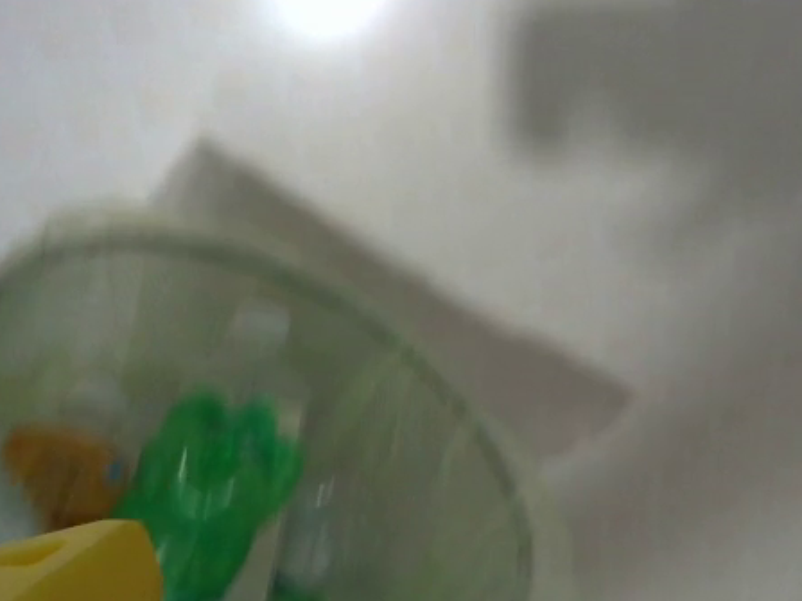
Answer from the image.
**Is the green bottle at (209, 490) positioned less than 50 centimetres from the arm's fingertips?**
yes

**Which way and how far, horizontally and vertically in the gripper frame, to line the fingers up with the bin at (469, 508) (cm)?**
left 2.3 centimetres, down 19.7 centimetres

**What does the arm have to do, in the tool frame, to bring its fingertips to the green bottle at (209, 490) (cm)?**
left 11.9 centimetres, down 11.4 centimetres, forward 14.1 centimetres

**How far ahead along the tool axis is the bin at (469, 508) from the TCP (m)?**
~0.223 metres

